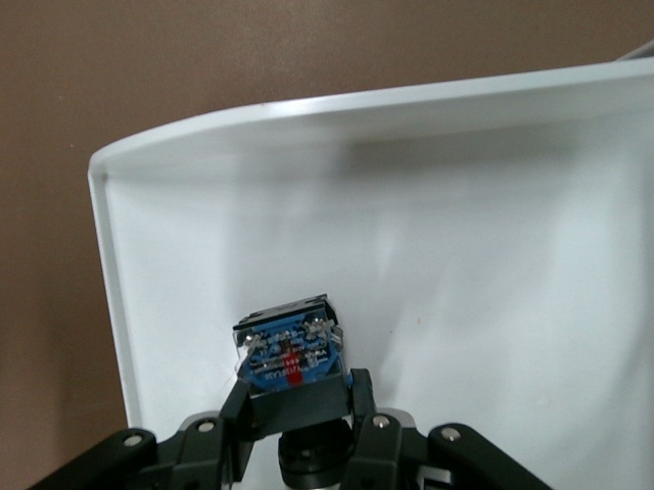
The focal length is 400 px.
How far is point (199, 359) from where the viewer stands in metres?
0.234

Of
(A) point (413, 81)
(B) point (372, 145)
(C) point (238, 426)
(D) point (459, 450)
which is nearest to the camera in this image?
(D) point (459, 450)

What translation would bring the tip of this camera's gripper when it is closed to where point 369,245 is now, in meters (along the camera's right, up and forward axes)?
(0.034, 0.060, 0.068)

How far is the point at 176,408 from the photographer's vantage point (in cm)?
23.1

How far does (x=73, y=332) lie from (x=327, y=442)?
20.4 centimetres

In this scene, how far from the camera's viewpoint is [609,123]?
0.212 m

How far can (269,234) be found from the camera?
0.759 feet

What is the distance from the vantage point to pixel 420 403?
0.794 ft

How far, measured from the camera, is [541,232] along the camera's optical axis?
0.747ft

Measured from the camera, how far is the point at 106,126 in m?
0.245

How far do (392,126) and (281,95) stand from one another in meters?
0.084

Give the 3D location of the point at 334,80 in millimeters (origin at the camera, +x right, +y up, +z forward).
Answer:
(3, 103, 243)

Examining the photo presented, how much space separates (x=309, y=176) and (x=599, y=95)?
0.470 feet

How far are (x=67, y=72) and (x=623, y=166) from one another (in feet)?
1.086

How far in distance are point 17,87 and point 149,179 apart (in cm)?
12.0

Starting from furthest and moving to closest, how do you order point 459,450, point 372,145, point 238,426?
point 372,145 → point 238,426 → point 459,450

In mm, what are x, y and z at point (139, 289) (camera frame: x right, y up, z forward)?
(-107, -24, 221)

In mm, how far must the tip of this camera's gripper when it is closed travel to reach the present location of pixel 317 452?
31

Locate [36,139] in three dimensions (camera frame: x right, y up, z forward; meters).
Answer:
(-0.183, 0.067, 0.244)

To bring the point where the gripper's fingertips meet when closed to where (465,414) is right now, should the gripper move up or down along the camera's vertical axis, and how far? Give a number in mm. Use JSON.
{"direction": "down", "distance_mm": 44}

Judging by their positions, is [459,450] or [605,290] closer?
[459,450]

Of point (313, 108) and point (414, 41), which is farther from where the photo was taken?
point (414, 41)

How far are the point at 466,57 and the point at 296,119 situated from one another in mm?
156

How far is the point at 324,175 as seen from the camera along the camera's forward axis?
0.225m

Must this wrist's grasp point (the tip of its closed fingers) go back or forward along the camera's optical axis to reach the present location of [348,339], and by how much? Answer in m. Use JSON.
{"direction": "forward", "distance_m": 0.072}

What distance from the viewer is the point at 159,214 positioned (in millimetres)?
217

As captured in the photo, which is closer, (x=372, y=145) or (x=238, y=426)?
(x=238, y=426)
